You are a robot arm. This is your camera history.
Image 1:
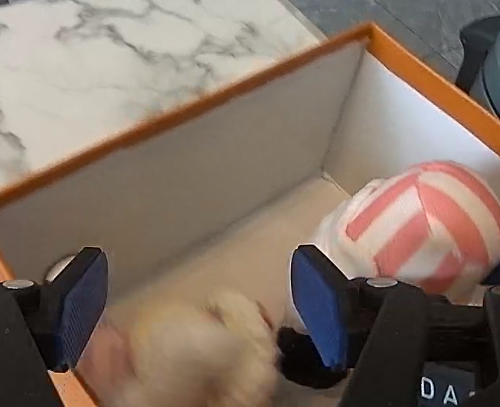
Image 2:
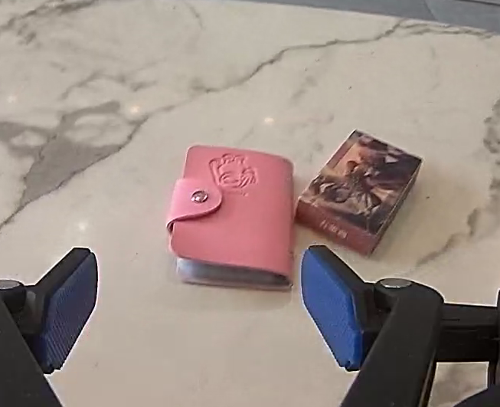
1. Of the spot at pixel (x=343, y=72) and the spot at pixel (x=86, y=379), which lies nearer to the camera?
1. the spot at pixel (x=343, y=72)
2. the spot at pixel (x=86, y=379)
2
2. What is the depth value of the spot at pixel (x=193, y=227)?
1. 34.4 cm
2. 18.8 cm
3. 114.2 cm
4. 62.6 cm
1
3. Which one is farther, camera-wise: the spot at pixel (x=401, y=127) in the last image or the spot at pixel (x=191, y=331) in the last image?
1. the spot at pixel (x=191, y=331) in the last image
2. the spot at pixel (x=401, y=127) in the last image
2
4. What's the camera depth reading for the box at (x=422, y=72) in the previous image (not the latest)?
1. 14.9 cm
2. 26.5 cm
2
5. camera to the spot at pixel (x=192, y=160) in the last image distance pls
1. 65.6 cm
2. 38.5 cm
2
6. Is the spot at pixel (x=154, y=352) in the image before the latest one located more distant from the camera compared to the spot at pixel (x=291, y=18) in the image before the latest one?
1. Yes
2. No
2
